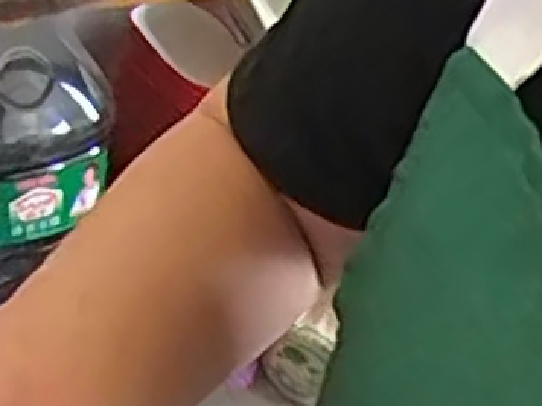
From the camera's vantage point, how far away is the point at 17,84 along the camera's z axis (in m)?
1.22

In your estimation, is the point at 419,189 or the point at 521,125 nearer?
the point at 521,125

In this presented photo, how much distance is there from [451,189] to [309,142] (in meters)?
0.10

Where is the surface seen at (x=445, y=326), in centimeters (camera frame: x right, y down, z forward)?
(3.5, 2.5, 21.8)

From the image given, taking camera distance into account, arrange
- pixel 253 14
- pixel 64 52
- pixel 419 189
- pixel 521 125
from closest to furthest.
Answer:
pixel 521 125
pixel 419 189
pixel 64 52
pixel 253 14

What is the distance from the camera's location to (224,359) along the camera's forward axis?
0.32m

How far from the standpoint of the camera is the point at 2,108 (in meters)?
1.12

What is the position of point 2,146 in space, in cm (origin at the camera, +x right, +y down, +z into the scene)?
(-29.0, -6.0, 110.6)

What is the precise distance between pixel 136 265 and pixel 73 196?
894 mm

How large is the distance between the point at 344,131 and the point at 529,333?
13.0cm

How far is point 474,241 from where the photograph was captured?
0.22m

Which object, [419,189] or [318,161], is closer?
[419,189]

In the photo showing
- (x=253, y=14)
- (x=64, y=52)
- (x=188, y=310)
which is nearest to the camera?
(x=188, y=310)

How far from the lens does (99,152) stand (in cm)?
117.4

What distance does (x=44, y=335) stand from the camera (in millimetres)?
251

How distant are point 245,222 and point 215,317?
3.8cm

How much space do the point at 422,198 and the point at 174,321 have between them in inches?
3.53

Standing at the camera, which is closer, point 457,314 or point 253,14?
point 457,314

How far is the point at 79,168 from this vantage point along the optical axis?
115.8 cm

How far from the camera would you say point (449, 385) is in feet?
0.69

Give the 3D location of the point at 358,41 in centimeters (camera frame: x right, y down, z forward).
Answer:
(2.5, -4.7, 30.8)

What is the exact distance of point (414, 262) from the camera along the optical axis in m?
0.24

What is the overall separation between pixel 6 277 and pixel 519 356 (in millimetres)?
1062
